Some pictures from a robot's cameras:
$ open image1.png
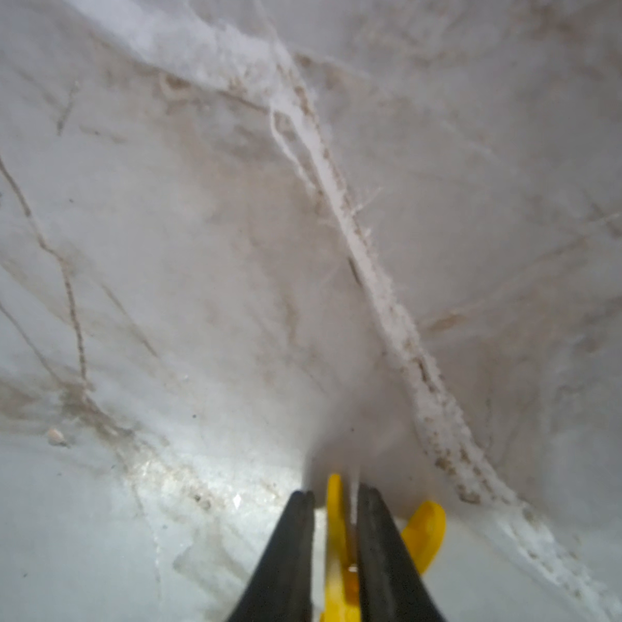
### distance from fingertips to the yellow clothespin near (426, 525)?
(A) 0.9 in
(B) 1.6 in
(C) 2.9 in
A

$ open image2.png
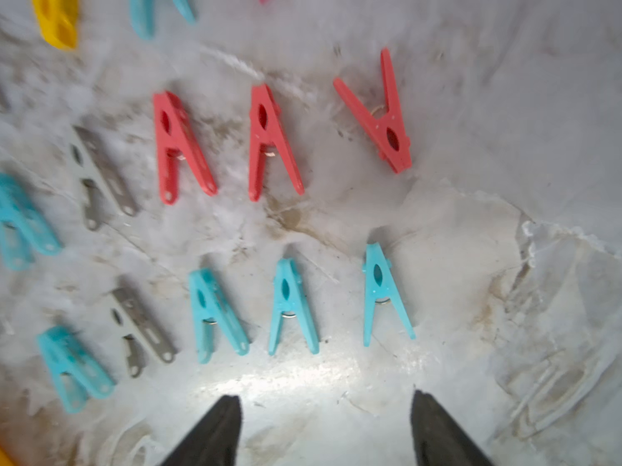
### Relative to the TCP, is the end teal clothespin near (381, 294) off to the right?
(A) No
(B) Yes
B

